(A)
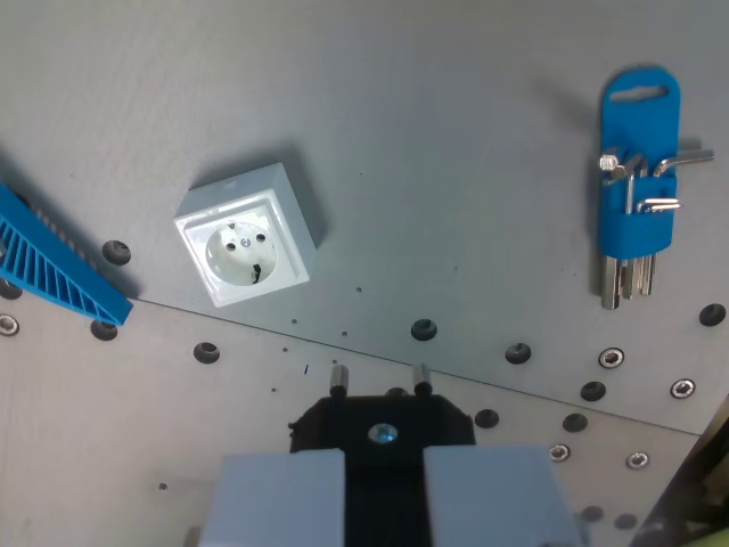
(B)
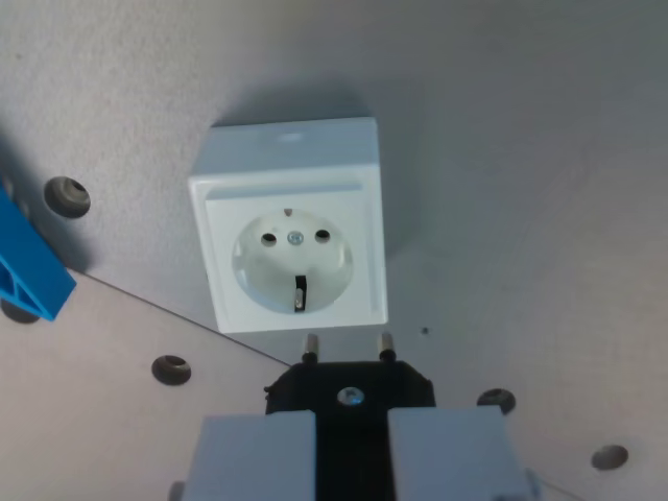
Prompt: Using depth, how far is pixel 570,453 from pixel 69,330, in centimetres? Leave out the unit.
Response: 24.3

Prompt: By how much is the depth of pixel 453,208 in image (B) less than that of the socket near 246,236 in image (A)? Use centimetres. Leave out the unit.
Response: 15.7

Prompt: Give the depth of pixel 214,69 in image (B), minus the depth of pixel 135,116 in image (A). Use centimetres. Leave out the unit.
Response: -18.1

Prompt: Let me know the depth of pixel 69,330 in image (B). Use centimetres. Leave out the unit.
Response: 27.9

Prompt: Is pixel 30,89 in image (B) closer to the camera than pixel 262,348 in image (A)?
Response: yes

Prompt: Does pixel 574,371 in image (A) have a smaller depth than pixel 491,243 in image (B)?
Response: no

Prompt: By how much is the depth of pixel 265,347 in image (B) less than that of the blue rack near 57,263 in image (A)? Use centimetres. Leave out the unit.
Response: 13.3

